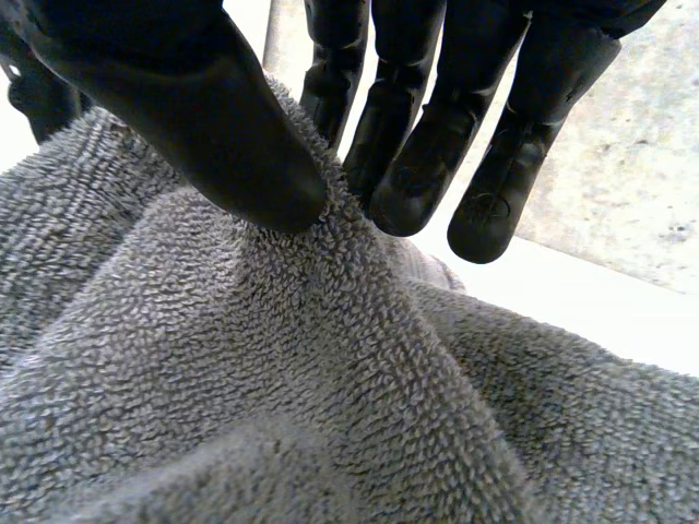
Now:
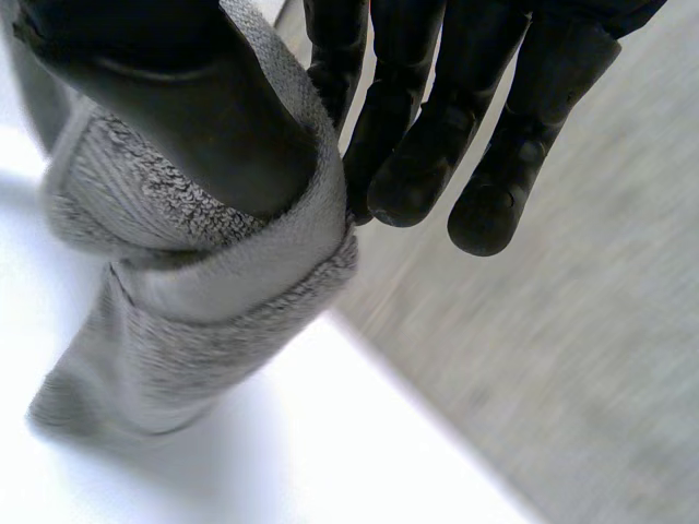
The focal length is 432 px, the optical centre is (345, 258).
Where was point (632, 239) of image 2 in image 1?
out of view
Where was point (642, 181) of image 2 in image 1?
out of view
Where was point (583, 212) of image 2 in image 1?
out of view
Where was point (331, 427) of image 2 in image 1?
[568, 303]
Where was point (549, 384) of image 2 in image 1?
out of view
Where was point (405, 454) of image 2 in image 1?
[646, 312]
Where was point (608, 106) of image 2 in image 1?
out of view
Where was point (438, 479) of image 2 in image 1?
[694, 326]
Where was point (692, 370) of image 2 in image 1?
out of view
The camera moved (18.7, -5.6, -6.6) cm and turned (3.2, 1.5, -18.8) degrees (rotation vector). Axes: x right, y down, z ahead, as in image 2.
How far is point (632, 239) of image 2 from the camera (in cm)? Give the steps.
Match in image 1: out of view, so can't triangulate
Depth ≈ 51.5 cm
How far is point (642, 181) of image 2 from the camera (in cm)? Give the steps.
Match in image 1: out of view, so can't triangulate
Depth ≈ 51.5 cm
